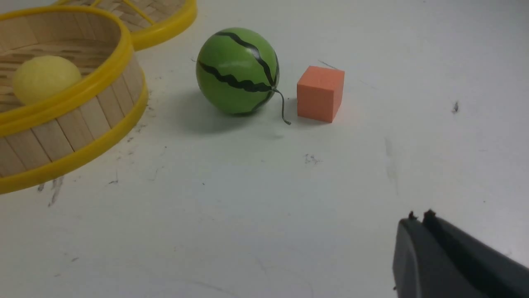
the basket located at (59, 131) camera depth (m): 0.296
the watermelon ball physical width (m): 0.074
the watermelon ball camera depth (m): 0.316
